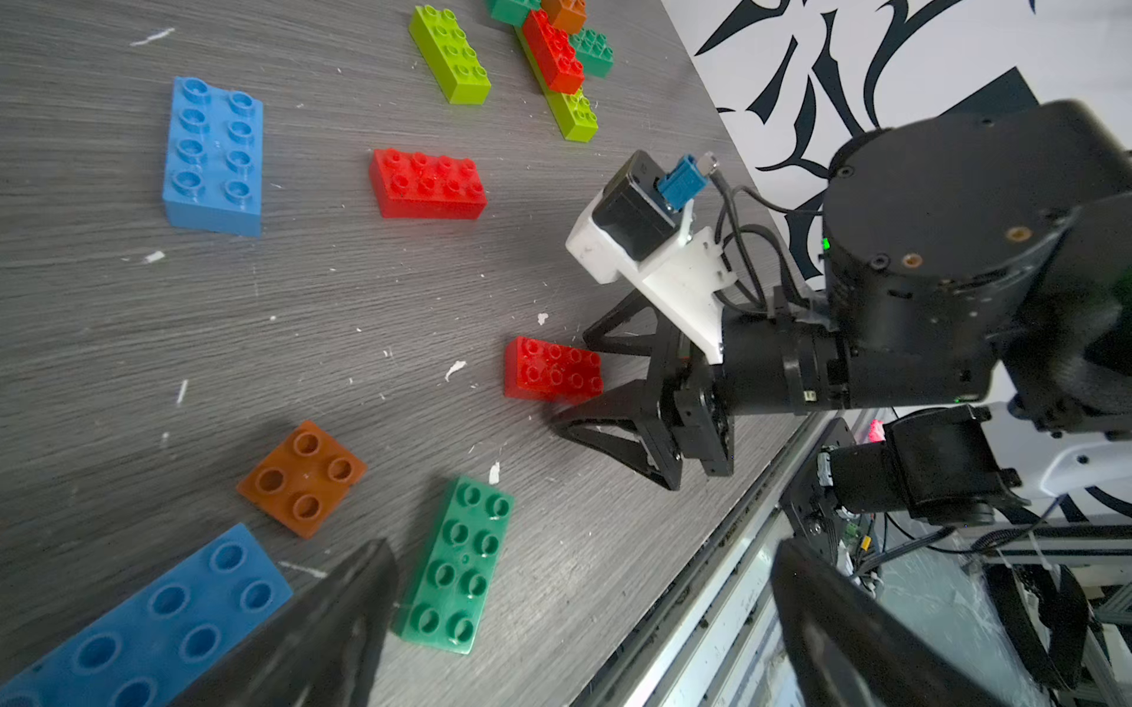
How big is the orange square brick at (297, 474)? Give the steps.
True size ≈ 3.2 cm
Opposite edges: (270, 452), (336, 506)
Apparent size = √((336 - 270)² + (506 - 452)²) = 85 px
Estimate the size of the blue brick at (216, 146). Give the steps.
True size ≈ 6.6 cm
Opposite edges: (209, 230), (222, 90)
Apparent size = √((222 - 209)² + (230 - 90)²) = 141 px
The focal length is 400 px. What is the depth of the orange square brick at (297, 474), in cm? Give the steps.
Distance from the camera = focal length × true size / apparent size = 400 × 3.2 / 85 = 15.1 cm
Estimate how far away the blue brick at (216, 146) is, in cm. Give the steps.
Distance from the camera = focal length × true size / apparent size = 400 × 6.6 / 141 = 18.7 cm
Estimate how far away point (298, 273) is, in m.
0.20
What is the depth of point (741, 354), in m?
0.20
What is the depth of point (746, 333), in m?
0.20
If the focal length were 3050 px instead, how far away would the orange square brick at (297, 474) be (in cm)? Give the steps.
Distance from the camera = focal length × true size / apparent size = 3050 × 3.2 / 85 = 114.8 cm
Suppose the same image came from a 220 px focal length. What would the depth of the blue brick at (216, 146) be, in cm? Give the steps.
Distance from the camera = focal length × true size / apparent size = 220 × 6.6 / 141 = 10.3 cm
